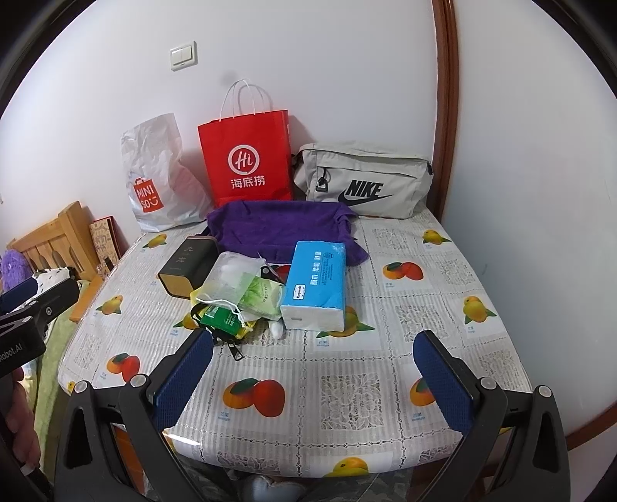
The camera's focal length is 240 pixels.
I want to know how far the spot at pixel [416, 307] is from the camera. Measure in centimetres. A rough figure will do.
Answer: Approximately 38 cm.
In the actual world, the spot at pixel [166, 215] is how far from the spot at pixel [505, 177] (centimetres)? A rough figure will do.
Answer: Approximately 91 cm.
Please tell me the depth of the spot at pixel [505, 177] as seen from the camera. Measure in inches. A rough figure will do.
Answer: Approximately 17 in.
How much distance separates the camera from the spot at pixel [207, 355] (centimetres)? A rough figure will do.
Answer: Approximately 10 cm.
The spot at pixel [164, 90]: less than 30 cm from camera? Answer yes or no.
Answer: No.
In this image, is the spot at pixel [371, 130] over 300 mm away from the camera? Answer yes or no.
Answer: Yes.
